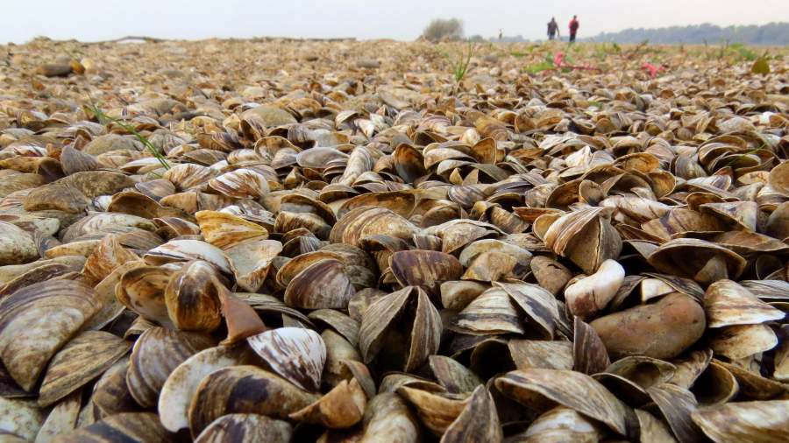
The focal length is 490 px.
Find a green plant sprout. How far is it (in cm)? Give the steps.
Position in the image: (137, 135)
Opposite edges: (86, 106), (169, 165)
Apparent span = sqrt((169 - 86)**2 + (165 - 106)**2) = 102 px
True span ~ 6.5 cm
Distance = focal length * true span / apparent span = 490 * 6.5 / 102 = 31.2 cm
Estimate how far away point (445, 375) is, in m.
0.155
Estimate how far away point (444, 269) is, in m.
0.192
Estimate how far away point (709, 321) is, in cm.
16.8
